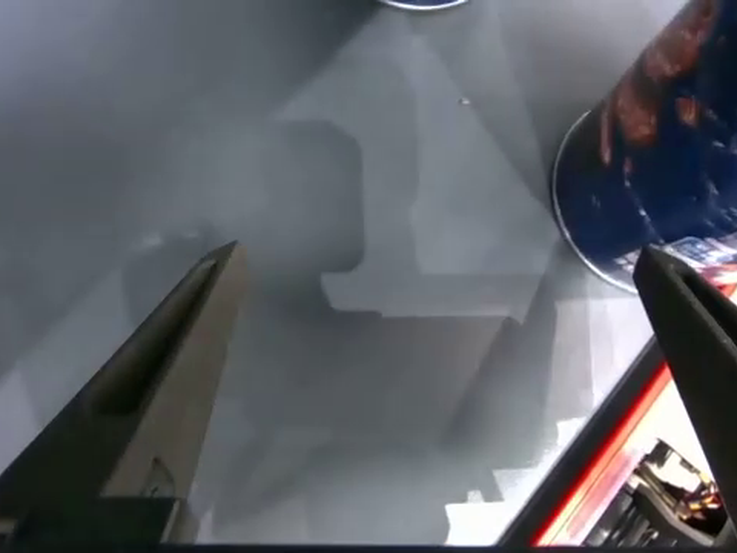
1. Can you tell how far point <442, 88> is from the camera?
6.4 inches.
2. Between the upright blue can seen at <728, 131> and the shelf seen at <375, 401>, which is nearer the lens?
I'd say the upright blue can.
3. Give me the range from the camera to point <624, 280>.
Around 6.0 inches.
4. Need to know the nearer one: point <360, 281> or point <667, 309>.
Point <667, 309> is in front.
5. What depth would a depth sensor at the camera report for point <198, 135>?
The depth is 6.2 inches.
6. Please determine how far apart the upright blue can seen at <728, 131> and the shelf seen at <375, 401> are.
I'd say 4.3 inches.
7. what depth is point <0, 234> at
About 6.0 inches.
